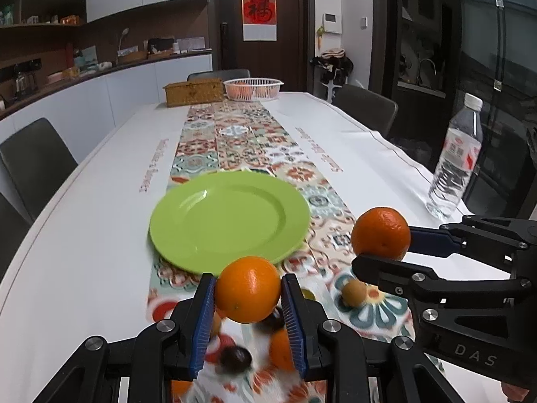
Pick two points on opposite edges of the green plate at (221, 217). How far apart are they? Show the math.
True size ≈ 21.6 cm
Edges: (151, 237), (307, 204)
Apparent size = √((307 − 151)² + (237 − 204)²) = 159 px
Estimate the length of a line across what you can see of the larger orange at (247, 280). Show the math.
True size ≈ 3.2 cm
Edges: (247, 256), (247, 323)
Apparent size = 323 − 256 = 67 px
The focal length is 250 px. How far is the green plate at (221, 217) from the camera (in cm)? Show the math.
Distance from the camera = focal length × true size ÷ apparent size = 250 × 21.6 ÷ 159 = 34.0 cm
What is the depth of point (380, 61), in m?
1.44
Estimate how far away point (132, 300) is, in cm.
24.4
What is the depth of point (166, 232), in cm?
30.9
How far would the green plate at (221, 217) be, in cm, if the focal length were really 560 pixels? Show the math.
Distance from the camera = focal length × true size ÷ apparent size = 560 × 21.6 ÷ 159 = 76.1 cm
